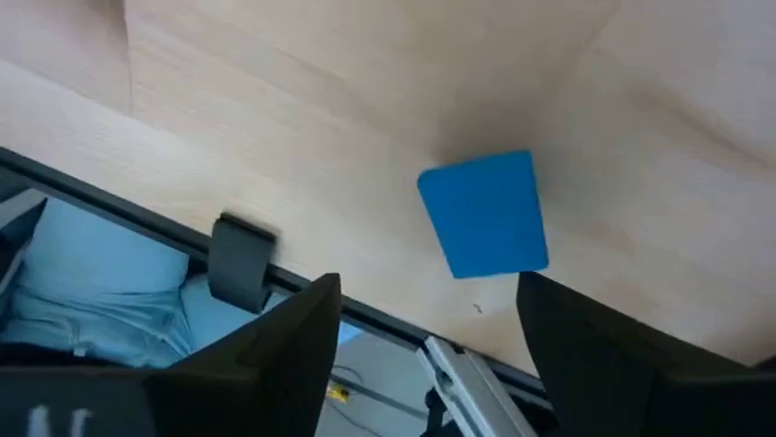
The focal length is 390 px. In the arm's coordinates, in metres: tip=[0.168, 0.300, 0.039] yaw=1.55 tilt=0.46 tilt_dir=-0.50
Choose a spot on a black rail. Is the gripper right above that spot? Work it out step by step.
Black rail: at (121, 209)
Spot straight below the gripper: (434, 252)
Gap right in the picture: about -0.143 m
Gap up in the picture: about -0.030 m (measured parallel to the ground, though from here the point appears above the landing spot)
Picture right, in the arm's axes = (cos(yaw), sin(yaw)) = (cos(1.55), sin(1.55)) = (0.021, 1.000)
Picture up, in the arm's axes = (-sin(yaw), cos(yaw)) = (-1.000, 0.021)
Move = gap right * picture right + gap up * picture up = -0.143 * (0.021, 1.000) + (-0.030) * (-1.000, 0.021) = (0.027, -0.144) m
Goal = tip + move = (0.168, 0.300) + (0.027, -0.144) = (0.195, 0.156) m
Distance to move = sqrt(0.027^2 + (-0.144)^2) = 0.147 m
Lined up (within 0.02 m)? 0.147 >= 0.02, so no
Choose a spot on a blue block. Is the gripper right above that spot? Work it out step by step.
Blue block: at (485, 211)
Spot straight below the gripper: (434, 252)
Gap right in the picture: about 0.012 m
Gap up in the picture: about 0.017 m
Picture right, in the arm's axes = (cos(yaw), sin(yaw)) = (cos(1.55), sin(1.55)) = (0.021, 1.000)
Picture up, in the arm's axes = (-sin(yaw), cos(yaw)) = (-1.000, 0.021)
Move = gap right * picture right + gap up * picture up = 0.012 * (0.021, 1.000) + 0.017 * (-1.000, 0.021) = (-0.017, 0.012) m
Goal = tip + move = (0.168, 0.300) + (-0.017, 0.012) = (0.151, 0.312) m
Distance to move = sqrt((-0.017)^2 + 0.012^2) = 0.021 m
Lined up (within 0.02 m)? 0.021 >= 0.02, so no
